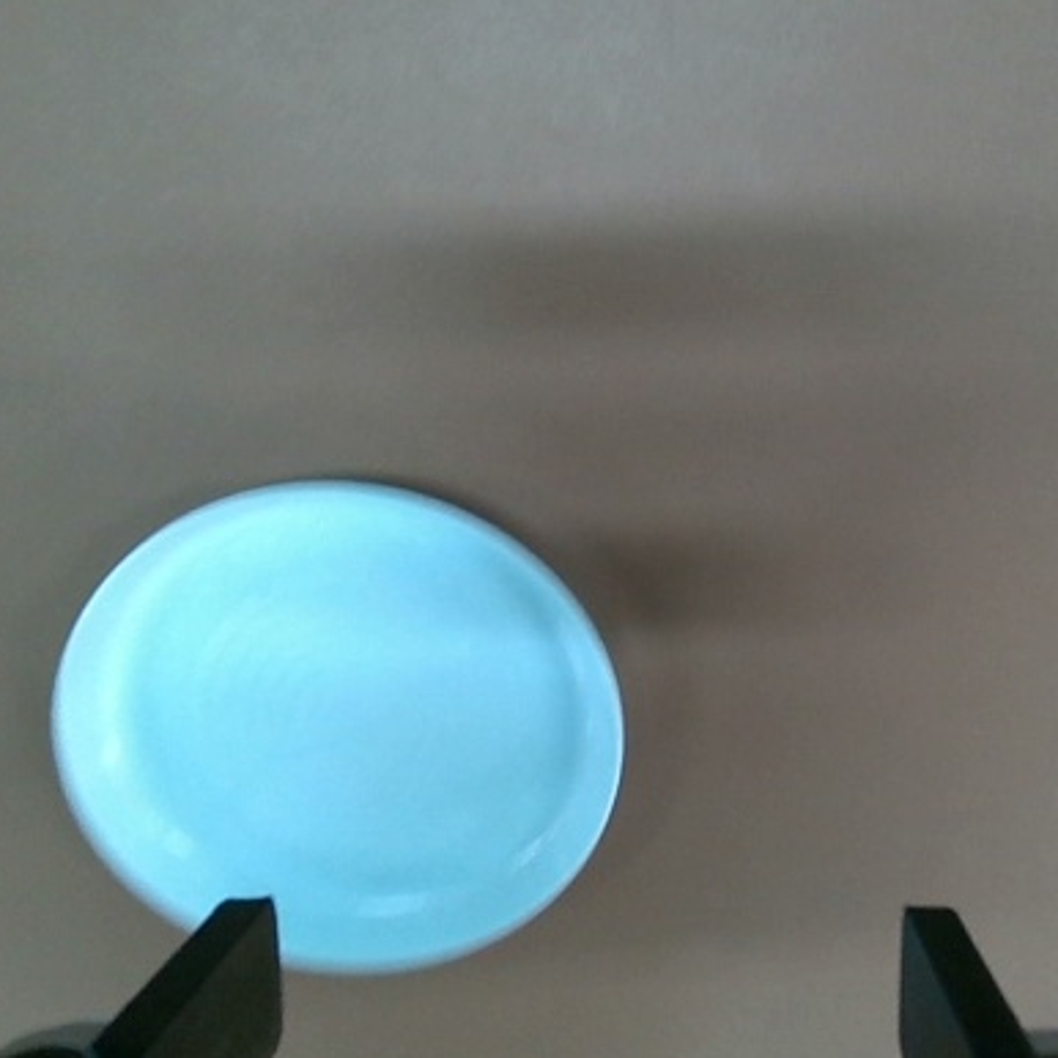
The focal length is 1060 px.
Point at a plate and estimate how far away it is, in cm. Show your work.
Position in the image: (338, 705)
Opposite edges: (53, 726), (620, 726)
Apparent size = 620 - 53 = 567 px
True size ~ 18.9 cm
Depth = focal length * true size / apparent size = 1060 * 18.9 / 567 = 35.3 cm
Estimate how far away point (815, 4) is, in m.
0.30
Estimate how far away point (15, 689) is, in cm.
35.6
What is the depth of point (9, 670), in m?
0.35
